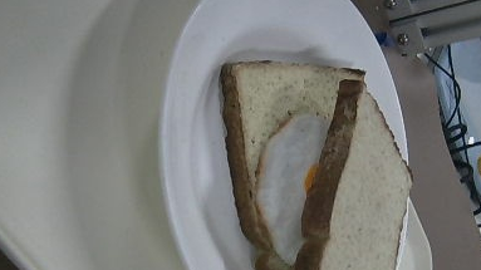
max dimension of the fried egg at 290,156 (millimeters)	64
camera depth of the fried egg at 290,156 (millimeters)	280
